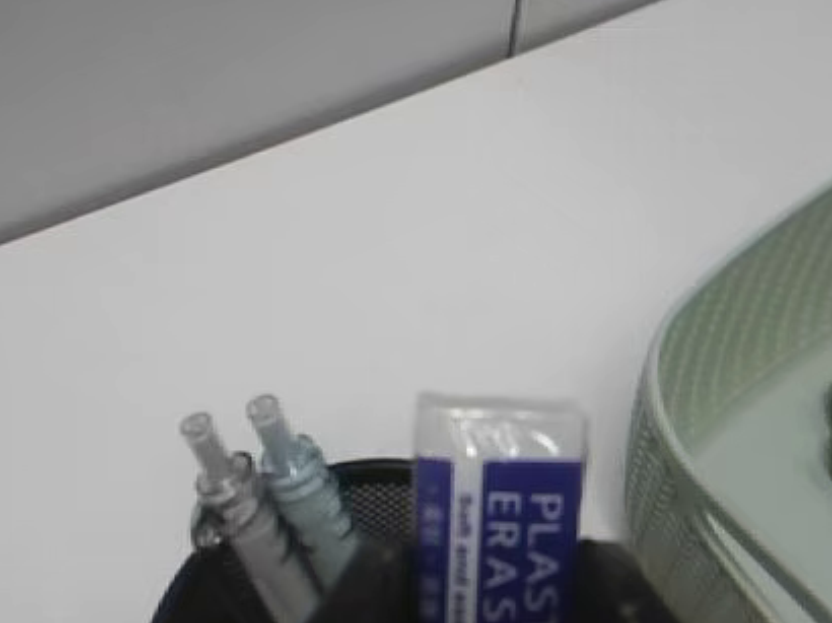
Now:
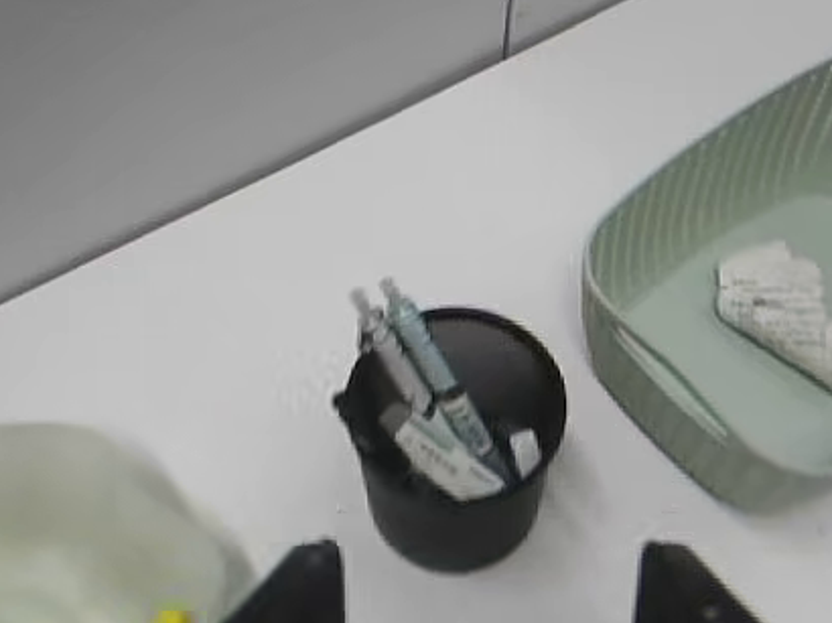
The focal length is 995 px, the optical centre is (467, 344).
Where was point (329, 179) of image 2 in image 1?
[219, 205]
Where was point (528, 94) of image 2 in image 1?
[538, 104]
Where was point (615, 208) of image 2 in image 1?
[699, 288]
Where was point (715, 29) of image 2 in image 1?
[811, 39]
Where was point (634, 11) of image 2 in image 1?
[695, 4]
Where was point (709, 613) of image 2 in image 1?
on the gripper
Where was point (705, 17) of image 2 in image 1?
[796, 21]
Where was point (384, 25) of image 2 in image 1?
out of view
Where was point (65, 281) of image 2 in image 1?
out of view
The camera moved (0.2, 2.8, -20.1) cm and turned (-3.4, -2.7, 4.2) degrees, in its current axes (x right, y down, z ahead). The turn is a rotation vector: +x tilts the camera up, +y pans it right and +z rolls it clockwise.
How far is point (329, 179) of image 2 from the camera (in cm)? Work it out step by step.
Match in image 1: (219, 205)
Lens distortion: small
Corrected for the turn = (219, 205) rotated by (3.4, 2.7, -4.2) degrees = (255, 163)
Disparity in x = 255 - 329 = -74 px
Pixels from centre = 255 - 467 = -212 px
Depth = (focal length · move right - pixels from centre · move ahead) / disparity = (995 · 0.2 - (-212) · (-20.1)) / (-74) = (199 - 4261.2) / (-74) = -4062.2 / (-74) = 54.9 cm
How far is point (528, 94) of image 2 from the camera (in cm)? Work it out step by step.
Match in image 1: (538, 104)
Lens distortion: small
Corrected for the turn = (538, 104) rotated by (3.4, 2.7, -4.2) degrees = (566, 33)
Disparity in y = 33 - 94 = -61 px
Pixels from centre = 33 - 344 = -311 px
Depth = (focal length · move down - pixels from centre · move ahead) / disparity = (995 · 2.8 - (-311) · (-20.1)) / (-61) = (2786 - 6251.1) / (-61) = -3465.1 / (-61) = 56.8 cm
